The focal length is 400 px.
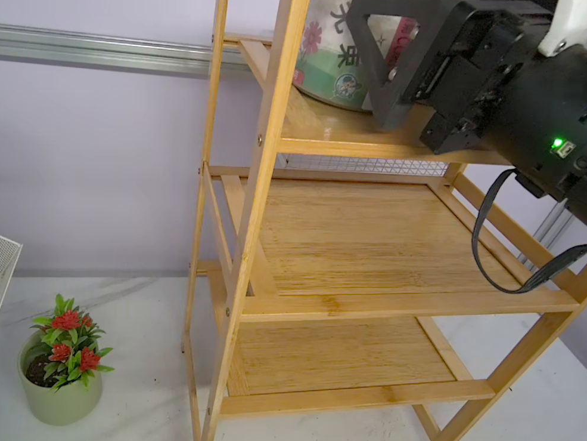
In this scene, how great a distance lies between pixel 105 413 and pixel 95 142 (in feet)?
1.289

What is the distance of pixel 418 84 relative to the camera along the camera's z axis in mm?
231

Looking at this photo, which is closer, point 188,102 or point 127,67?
point 127,67

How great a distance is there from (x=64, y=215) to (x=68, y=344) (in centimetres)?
29.8

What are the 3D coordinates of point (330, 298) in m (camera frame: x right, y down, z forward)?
(0.029, 0.064, 0.355)

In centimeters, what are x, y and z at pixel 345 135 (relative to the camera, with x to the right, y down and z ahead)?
(2.9, -4.8, 26.1)

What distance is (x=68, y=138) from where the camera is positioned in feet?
1.965

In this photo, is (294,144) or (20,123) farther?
(20,123)

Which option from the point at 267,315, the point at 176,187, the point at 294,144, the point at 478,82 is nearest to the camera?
the point at 478,82

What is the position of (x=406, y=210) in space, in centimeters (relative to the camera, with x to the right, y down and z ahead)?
(12.8, -0.8, 51.4)

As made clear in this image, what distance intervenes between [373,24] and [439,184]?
35.6cm

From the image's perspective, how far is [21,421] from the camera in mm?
477

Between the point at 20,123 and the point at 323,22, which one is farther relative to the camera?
the point at 20,123

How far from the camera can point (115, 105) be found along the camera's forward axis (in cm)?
59.3

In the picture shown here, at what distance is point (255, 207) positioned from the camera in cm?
25.5

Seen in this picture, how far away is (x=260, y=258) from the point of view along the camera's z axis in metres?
0.374

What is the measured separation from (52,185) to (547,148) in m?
0.670

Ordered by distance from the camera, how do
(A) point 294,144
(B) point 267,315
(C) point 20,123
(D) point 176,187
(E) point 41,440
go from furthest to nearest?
(D) point 176,187, (C) point 20,123, (E) point 41,440, (B) point 267,315, (A) point 294,144

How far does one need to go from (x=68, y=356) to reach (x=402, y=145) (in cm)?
43.3

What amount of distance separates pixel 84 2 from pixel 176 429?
56.1cm

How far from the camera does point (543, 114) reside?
0.737ft

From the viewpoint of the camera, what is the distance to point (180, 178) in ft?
2.275

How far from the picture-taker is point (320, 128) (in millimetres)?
261
